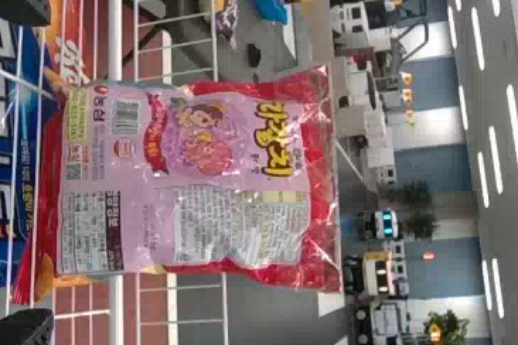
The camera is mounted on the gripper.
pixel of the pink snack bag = (198, 181)
